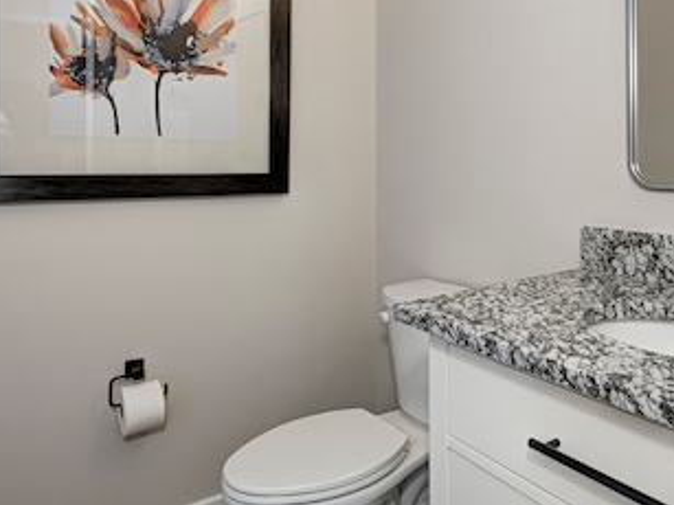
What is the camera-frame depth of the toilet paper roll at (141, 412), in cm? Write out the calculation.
Edges: (141, 380), (141, 435)
True size parallel to the image plane ≈ 15.0 cm
Size in pixels = 435 − 380 = 55 px
Focal length ≈ 580 px
Distance from the camera = focal length × true size / size in pixels = 580 × 15.0 / 55 = 158.2 cm
